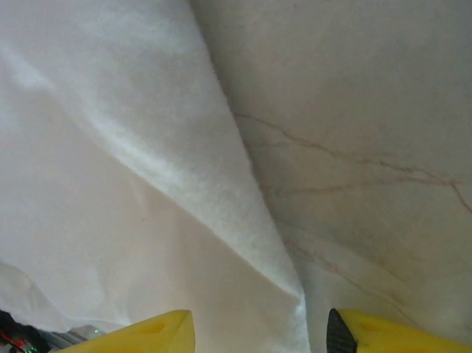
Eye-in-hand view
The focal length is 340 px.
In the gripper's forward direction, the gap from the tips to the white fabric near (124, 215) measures 32 mm.
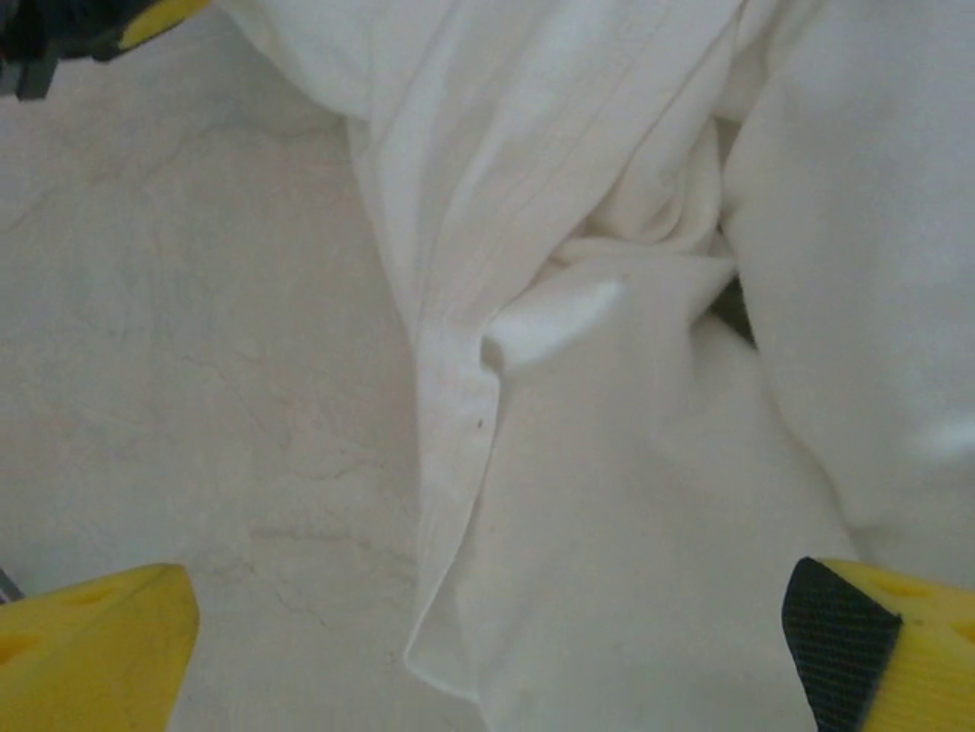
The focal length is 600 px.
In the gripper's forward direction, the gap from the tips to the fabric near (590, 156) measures 92 mm.
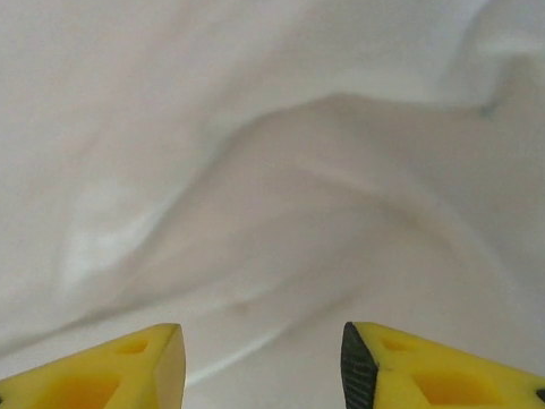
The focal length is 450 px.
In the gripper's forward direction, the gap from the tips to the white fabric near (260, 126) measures 48 mm.
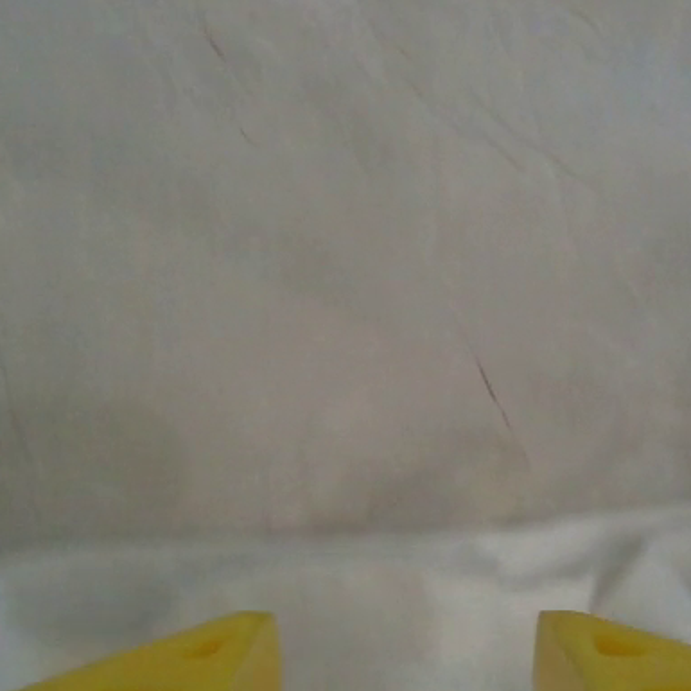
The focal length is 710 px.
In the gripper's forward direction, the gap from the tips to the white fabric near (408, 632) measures 50 mm.
